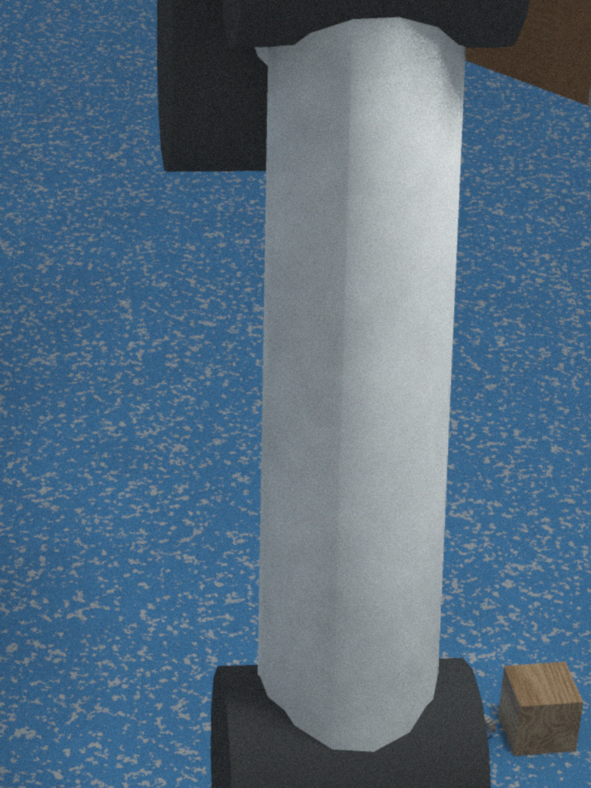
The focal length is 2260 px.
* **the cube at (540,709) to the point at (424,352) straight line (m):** 0.36
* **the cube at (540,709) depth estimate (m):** 1.22
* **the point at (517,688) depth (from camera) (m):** 1.23
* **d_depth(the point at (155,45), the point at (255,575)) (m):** 0.68
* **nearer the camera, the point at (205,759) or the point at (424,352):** point at (424,352)
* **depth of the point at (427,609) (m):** 0.96
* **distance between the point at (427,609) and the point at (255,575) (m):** 0.41
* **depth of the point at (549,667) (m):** 1.24
